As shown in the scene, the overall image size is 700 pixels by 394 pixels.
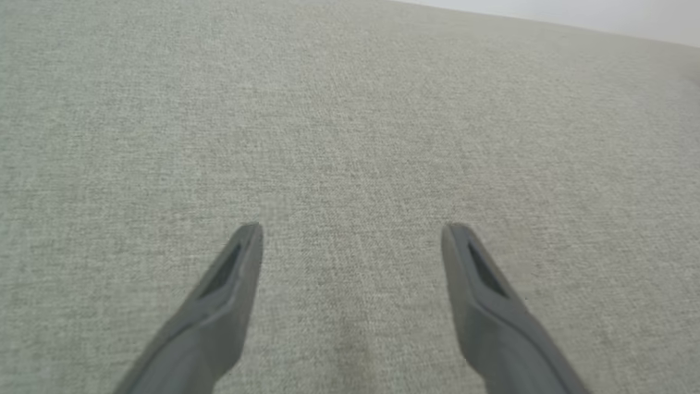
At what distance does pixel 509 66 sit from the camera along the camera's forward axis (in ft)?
0.983

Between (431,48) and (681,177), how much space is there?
0.534 feet

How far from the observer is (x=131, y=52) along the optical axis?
0.215 meters

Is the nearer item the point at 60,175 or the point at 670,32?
the point at 60,175

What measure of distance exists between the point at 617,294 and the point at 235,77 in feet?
0.629

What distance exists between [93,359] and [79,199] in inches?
2.24

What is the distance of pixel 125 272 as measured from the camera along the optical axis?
0.136 metres

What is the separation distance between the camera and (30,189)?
14.8 cm

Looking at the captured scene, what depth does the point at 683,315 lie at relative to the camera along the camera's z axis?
0.181 metres

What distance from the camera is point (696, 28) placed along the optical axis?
2.375 feet

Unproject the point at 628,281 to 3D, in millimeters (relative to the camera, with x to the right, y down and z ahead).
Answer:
(114, 35, 184)

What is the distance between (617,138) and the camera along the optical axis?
0.854 ft

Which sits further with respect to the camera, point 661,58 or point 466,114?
point 661,58

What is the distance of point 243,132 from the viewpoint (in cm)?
18.8

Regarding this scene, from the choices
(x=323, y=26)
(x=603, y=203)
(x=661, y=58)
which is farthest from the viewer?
(x=661, y=58)

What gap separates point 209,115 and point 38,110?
6.5 centimetres

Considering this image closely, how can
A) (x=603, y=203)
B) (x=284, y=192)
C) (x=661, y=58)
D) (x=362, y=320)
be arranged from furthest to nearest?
(x=661, y=58)
(x=603, y=203)
(x=284, y=192)
(x=362, y=320)

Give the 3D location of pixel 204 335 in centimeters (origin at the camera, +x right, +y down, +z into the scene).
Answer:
(-2.5, 2.3, 7.6)

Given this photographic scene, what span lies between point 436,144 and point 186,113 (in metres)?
0.113

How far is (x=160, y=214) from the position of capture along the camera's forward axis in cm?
15.3

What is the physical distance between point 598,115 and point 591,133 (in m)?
0.029

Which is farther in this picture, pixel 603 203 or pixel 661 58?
pixel 661 58

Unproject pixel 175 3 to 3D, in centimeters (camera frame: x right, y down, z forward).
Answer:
(-10.5, -11.6, 26.5)
